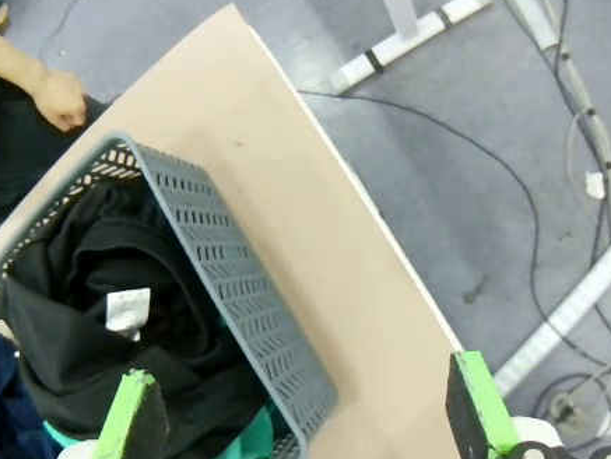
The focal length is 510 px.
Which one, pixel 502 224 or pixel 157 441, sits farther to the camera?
pixel 502 224

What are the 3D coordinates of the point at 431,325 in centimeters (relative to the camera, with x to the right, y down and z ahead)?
(10.9, 8.3, 42.8)

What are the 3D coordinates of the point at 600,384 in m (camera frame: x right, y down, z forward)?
(0.765, 0.391, 1.120)

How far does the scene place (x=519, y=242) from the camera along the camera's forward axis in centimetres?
120.9

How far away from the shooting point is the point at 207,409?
34.4cm

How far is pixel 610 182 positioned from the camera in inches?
44.72

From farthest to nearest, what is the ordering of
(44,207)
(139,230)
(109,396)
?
1. (44,207)
2. (139,230)
3. (109,396)

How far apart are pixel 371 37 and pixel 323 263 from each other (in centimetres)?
107.0

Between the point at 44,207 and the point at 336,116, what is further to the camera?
the point at 336,116

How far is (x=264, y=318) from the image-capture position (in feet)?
1.338

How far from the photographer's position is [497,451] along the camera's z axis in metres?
0.094

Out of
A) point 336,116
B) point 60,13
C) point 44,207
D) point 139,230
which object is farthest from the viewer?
point 60,13

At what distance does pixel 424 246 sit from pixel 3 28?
2006 millimetres

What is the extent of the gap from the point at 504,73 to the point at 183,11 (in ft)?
3.357

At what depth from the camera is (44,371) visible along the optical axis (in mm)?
319

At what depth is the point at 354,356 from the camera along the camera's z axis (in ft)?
1.477

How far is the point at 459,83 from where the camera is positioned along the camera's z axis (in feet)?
4.160

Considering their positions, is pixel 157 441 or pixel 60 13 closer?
pixel 157 441

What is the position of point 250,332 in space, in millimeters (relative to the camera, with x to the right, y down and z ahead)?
(-40, 75, 366)

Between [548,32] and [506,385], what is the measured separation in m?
0.944

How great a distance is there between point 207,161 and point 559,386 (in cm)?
110.6

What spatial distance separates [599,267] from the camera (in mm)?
1125

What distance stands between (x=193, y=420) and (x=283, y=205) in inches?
8.58
